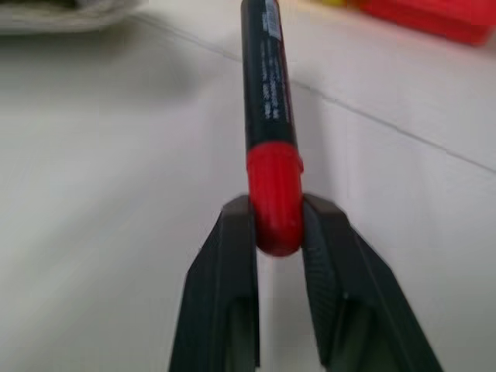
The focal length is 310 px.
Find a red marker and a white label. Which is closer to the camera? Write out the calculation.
Red marker: pixel (274, 164), depth ≈ 9.5 cm
White label: pixel (273, 12), depth ≈ 13.2 cm
Compare the depths: 9.5 < 13.2
Answer: red marker
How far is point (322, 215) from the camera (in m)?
0.079
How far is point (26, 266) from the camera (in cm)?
11.0
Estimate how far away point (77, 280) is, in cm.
10.8
